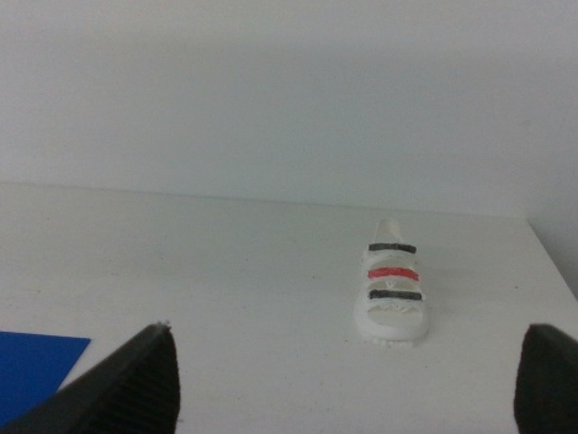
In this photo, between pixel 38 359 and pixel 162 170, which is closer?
pixel 38 359

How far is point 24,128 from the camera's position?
0.649 meters

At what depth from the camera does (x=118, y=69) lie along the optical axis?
607 millimetres

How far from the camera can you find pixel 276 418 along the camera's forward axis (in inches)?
13.52

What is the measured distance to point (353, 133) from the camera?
0.610m

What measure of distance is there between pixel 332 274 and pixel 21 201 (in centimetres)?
36.6

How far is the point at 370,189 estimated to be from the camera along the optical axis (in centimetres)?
63.5

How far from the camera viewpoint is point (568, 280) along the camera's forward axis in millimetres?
662

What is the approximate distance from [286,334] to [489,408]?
15.2 centimetres

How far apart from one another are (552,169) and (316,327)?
348 mm

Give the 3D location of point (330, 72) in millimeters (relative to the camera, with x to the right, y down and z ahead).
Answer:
(44, -152, 584)

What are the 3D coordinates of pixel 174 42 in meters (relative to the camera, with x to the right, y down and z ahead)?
(-0.119, -0.182, 0.588)

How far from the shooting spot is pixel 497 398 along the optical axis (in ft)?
1.201

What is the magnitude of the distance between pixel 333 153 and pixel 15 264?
13.14 inches

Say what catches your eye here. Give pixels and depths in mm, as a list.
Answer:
- shoe (393, 292): 416 mm

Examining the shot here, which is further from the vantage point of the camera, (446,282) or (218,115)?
(218,115)

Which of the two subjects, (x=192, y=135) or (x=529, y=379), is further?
(x=192, y=135)

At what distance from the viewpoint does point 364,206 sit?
0.645 metres
